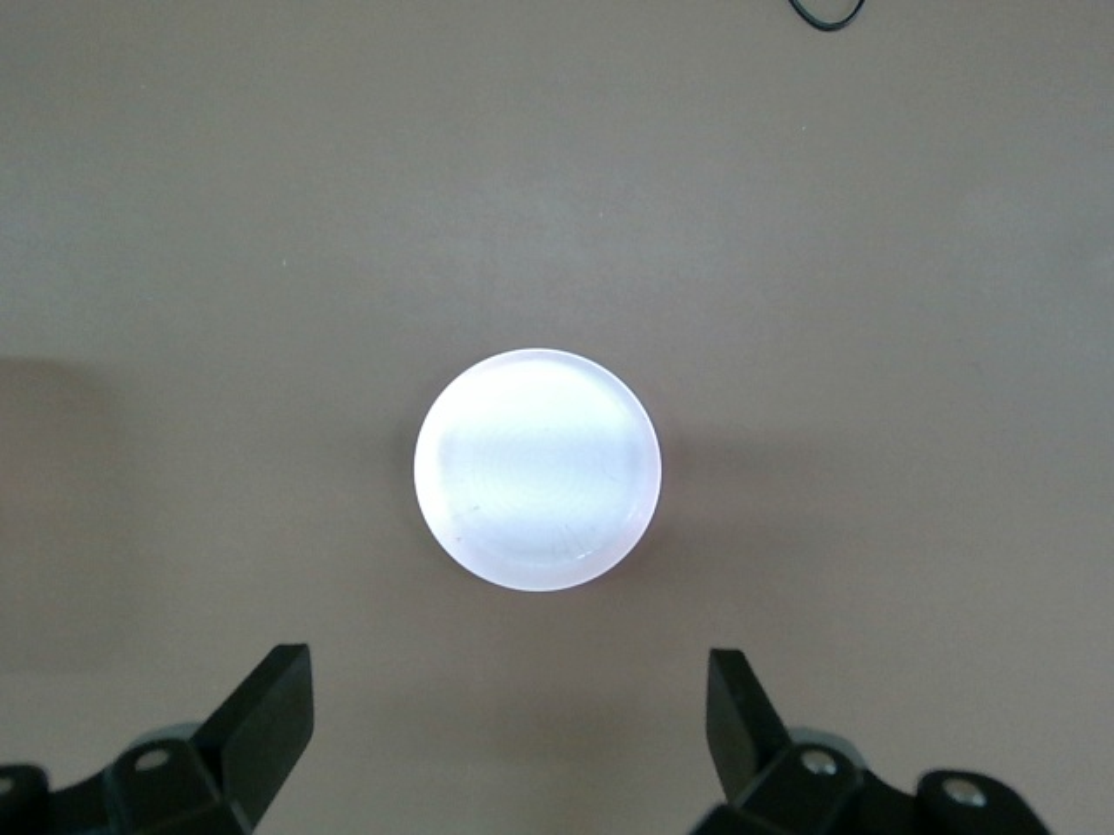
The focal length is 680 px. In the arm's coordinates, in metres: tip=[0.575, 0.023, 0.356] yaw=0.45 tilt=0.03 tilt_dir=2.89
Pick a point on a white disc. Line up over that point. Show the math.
White disc: at (535, 456)
Going straight down, the gripper lands at: (553, 453)
Offset right in the picture ≈ -0.014 m
Offset up in the picture ≈ -0.002 m
Picture right, in the arm's axes = (cos(yaw), sin(yaw)) = (cos(0.45), sin(0.45)) = (0.900, 0.435)
Picture up, in the arm's axes = (-sin(yaw), cos(yaw)) = (-0.435, 0.900)
Move = offset right × picture right + offset up × picture up = -0.014 × (0.900, 0.435) + (-0.002) × (-0.435, 0.900) = (-0.012, -0.008) m
Target = tip + move = (0.575, 0.023) + (-0.012, -0.008) = (0.563, 0.015) m
Length of the move = √((-0.012)² + (-0.008)²) = 0.014 m
Already lined up (within 0.02 m)? 0.014 < 0.02, so yes
